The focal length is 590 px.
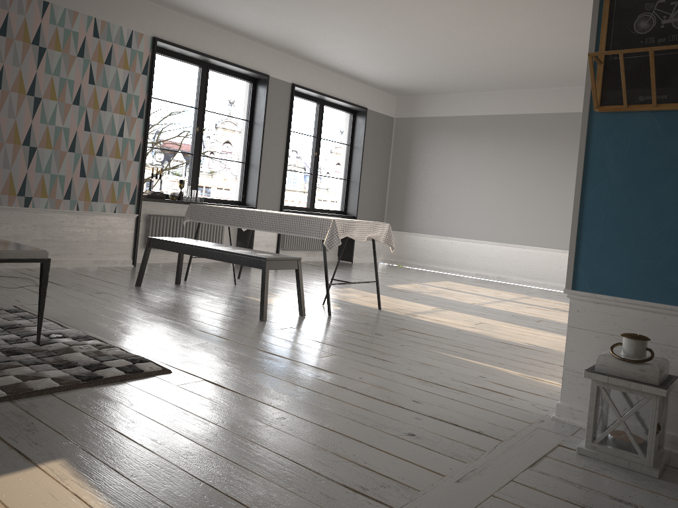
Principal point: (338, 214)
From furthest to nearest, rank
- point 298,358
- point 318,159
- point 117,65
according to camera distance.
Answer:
point 318,159 > point 117,65 > point 298,358

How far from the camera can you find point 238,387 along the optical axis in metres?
2.68

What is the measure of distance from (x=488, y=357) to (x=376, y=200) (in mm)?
6633

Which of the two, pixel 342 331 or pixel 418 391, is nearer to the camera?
pixel 418 391

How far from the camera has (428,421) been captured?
248 cm

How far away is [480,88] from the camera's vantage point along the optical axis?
30.5ft

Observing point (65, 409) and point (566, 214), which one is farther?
point (566, 214)

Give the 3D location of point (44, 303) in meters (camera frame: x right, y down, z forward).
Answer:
(-1.51, 0.46, 3.00)

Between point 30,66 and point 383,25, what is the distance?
3687 millimetres

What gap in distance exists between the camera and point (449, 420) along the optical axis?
2.50 metres

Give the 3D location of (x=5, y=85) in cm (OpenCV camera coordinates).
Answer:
(-313, -121, 550)

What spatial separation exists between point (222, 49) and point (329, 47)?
1.39 metres

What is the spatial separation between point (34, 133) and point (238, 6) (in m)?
2.51

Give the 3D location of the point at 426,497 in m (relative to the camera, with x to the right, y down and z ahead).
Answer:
(0.27, 0.87, 1.79)

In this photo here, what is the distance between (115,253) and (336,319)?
10.2 feet

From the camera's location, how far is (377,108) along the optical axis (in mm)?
10134

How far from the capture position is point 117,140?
6423 millimetres

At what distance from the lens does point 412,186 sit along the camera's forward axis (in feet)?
33.6

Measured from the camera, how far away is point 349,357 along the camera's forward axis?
3441 millimetres

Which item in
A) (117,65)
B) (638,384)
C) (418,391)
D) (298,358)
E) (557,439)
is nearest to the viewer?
(638,384)

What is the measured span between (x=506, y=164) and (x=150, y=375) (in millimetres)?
7513

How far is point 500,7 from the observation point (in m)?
5.76

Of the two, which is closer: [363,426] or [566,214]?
[363,426]
